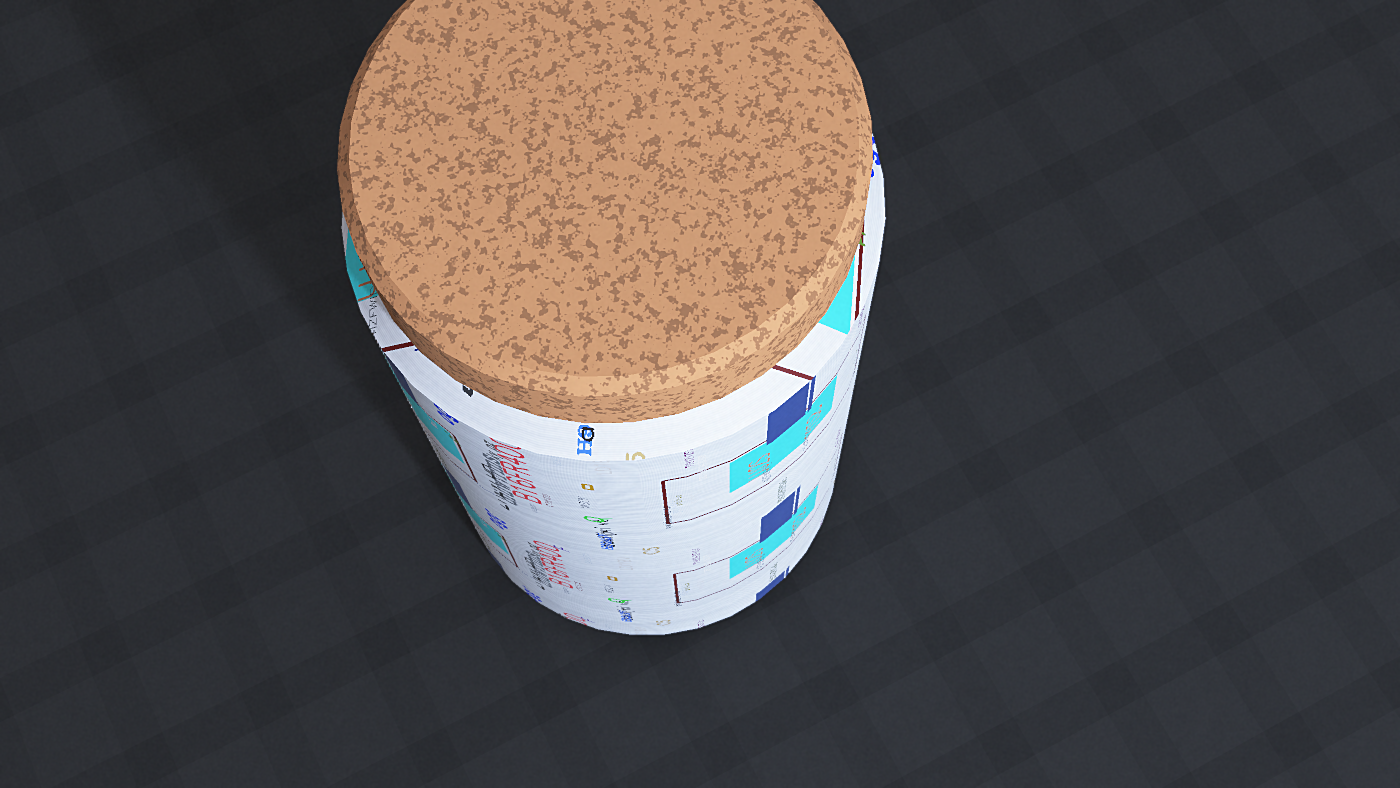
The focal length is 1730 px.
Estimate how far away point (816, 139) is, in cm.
23.3
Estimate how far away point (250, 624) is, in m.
0.36
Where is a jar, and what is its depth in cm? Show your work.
Location: (620, 282)
Endpoints: (364, 317), (867, 317)
Apparent span = 867 - 364 = 503 px
Real span ≈ 7.2 cm
Depth = focal length * real span / apparent span = 1730 * 7.2 / 503 = 24.8 cm
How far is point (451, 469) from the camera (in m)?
0.29
